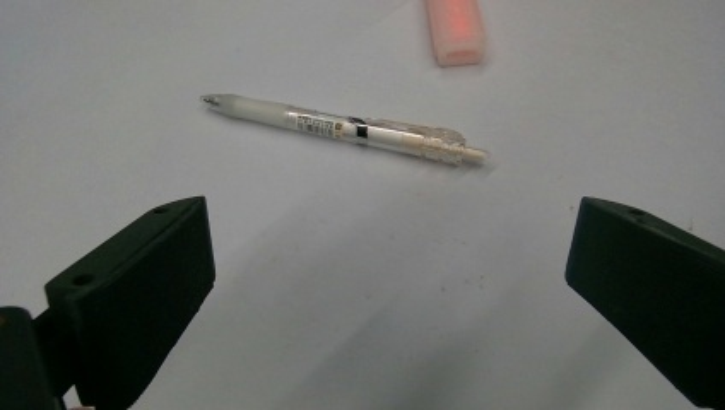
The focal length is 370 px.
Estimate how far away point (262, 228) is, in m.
0.164
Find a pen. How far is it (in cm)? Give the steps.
Position in the image: (342, 130)
Opposite edges: (208, 94), (487, 155)
Apparent size = sqrt((487 - 208)^2 + (155 - 94)^2) = 286 px
Physical size ≈ 14.6 cm
Depth = focal length * physical size / apparent size = 370 * 14.6 / 286 = 18.9 cm
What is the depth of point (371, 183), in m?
0.169
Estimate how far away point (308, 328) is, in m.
0.141
